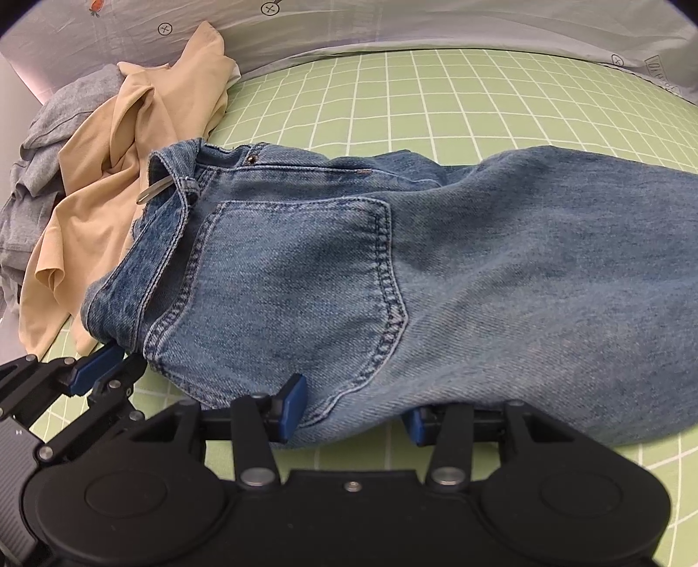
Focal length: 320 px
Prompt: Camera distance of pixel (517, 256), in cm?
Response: 15.9 cm

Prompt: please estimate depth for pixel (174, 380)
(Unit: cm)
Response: 15.0 cm

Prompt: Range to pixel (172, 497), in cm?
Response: 4.4 cm

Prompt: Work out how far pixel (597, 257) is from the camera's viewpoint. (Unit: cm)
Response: 16.6 cm

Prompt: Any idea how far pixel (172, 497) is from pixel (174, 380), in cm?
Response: 12.3 cm

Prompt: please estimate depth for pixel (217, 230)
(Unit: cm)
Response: 18.7 cm

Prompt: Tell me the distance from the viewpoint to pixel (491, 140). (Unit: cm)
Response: 24.6 cm

